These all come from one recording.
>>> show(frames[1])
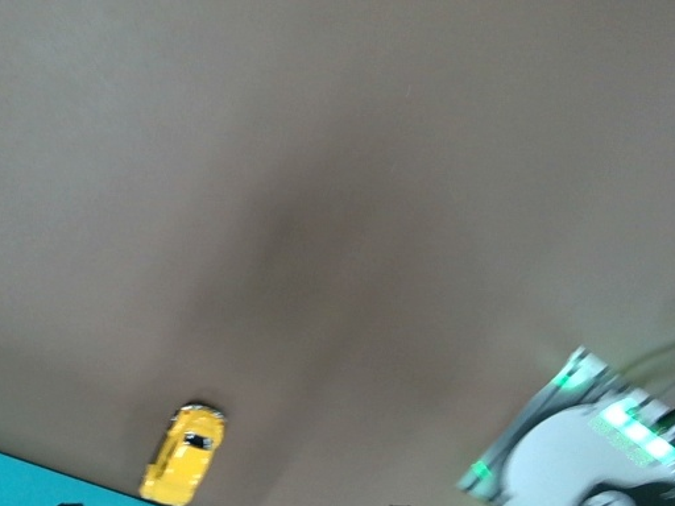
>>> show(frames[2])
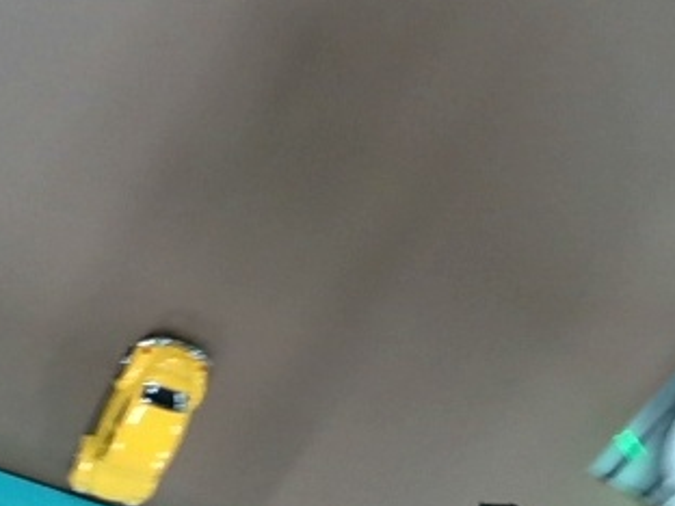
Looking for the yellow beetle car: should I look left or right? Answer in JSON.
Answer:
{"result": "left"}
